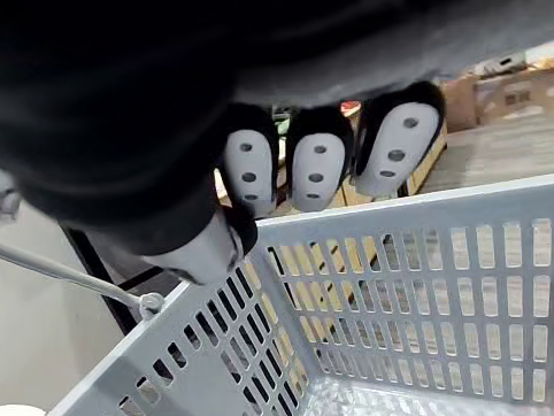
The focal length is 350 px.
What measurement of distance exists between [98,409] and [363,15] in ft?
0.741

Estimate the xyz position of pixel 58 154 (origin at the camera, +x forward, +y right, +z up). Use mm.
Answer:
(54, -35, 9)

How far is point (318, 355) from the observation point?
372 mm

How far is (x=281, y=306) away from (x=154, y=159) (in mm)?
299

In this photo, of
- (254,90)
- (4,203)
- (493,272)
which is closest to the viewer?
(254,90)

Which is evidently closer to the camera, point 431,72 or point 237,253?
point 431,72

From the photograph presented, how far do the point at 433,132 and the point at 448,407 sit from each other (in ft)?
0.994

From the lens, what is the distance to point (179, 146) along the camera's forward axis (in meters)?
0.062

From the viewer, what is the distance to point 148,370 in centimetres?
21.8

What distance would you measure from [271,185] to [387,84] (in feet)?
0.128

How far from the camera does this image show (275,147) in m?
0.083

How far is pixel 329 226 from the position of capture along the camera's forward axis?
0.287 metres

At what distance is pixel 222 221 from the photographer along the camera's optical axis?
9.2 centimetres

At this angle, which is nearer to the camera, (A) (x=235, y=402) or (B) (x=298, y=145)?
(B) (x=298, y=145)

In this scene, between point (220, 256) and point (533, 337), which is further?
point (533, 337)

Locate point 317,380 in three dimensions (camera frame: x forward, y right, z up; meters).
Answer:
(0.362, 0.043, -0.182)

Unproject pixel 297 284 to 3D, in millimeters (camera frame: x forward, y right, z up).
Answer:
(337, 19, -75)

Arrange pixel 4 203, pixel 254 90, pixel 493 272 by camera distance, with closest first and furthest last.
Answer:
pixel 254 90, pixel 4 203, pixel 493 272

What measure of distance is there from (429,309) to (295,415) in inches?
6.30

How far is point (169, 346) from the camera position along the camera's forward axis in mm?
249

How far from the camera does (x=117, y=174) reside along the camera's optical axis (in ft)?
0.194

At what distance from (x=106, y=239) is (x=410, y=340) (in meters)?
0.296

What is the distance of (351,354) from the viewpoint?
1.107 ft
